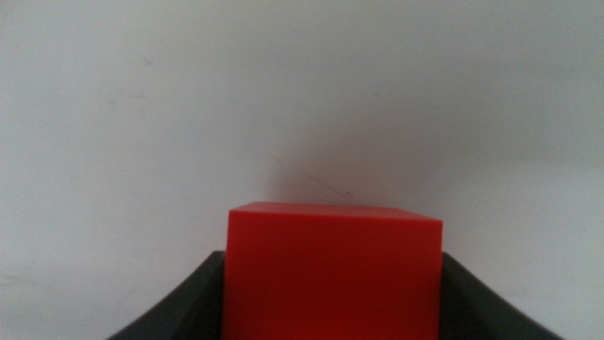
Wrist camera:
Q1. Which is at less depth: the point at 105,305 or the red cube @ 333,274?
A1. The red cube @ 333,274

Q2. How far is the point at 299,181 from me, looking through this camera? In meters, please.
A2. ~0.15 meters

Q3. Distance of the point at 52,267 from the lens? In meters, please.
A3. ~0.16 meters

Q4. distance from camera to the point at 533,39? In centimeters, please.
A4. ~15 centimeters

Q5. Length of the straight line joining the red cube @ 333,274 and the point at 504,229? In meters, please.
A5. ~0.08 meters

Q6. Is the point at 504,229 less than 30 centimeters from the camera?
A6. Yes

